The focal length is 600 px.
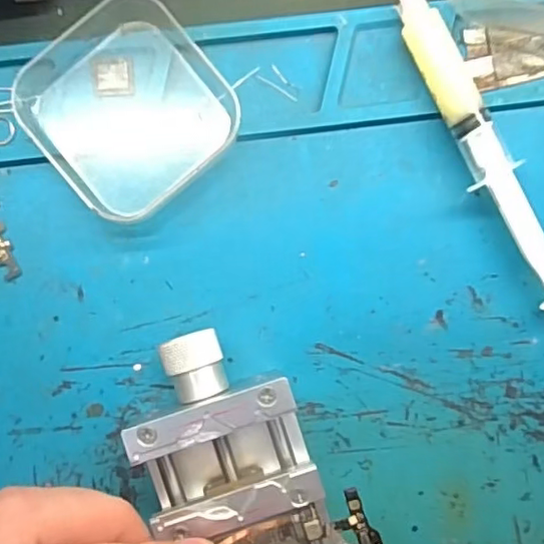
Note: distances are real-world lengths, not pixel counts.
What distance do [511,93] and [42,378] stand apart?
0.20 metres

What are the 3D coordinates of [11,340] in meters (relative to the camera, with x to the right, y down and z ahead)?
(-0.096, 0.026, 0.214)

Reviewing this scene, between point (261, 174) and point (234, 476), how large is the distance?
4.30 inches

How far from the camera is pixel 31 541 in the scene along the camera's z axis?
0.474 ft

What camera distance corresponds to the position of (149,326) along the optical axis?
0.718ft

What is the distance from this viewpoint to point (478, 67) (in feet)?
0.77

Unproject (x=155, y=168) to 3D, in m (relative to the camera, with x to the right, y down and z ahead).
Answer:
(-0.042, -0.036, 0.219)

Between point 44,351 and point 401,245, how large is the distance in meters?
0.14

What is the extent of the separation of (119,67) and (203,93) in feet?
0.10

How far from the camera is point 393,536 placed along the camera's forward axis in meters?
0.22

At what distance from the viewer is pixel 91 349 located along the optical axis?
0.711ft

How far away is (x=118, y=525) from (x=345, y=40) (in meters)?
0.18

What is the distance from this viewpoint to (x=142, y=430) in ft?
0.61

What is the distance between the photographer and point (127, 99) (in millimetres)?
221

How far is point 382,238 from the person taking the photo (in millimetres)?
227

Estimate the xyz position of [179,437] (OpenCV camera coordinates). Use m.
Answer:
(-0.030, 0.054, 0.185)

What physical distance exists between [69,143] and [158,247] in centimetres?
4.8

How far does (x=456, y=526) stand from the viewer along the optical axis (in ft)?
0.72
